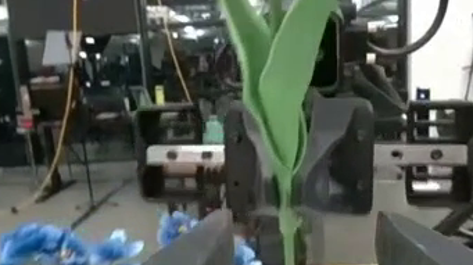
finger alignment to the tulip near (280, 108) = 0.5 centimeters left / 1.8 centimeters up.
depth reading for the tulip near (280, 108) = 15.0 centimeters.
